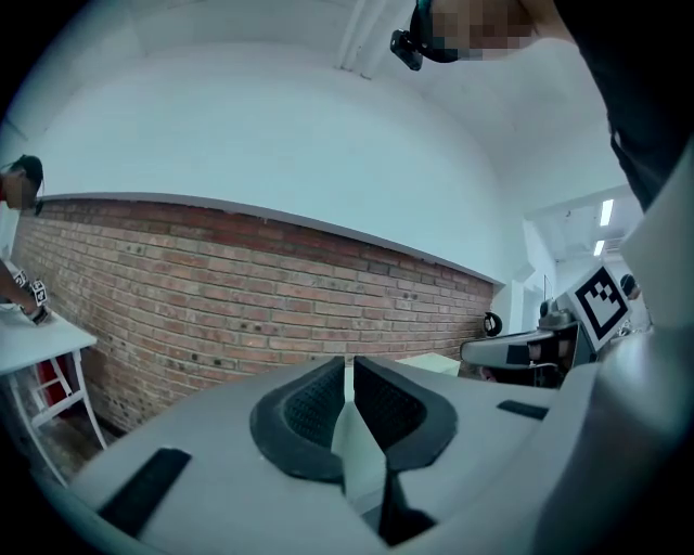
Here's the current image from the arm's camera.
Input: What's the distance to pixel (466, 295) from the camera position? (Unit: centimeters) Leave out the unit.
Output: 111.7
Input: What's the distance from my viewpoint to pixel (244, 321)? (Unit: centimeters) Leave out the unit.
Output: 60.0
Input: In terms of depth, which comes first from the camera: pixel (470, 282) or pixel (304, 221)?
Output: pixel (304, 221)
Input: I want to know how far pixel (466, 295) is from pixel (470, 282). (Unit: centimeters) Leave out the unit.
Output: 11.7
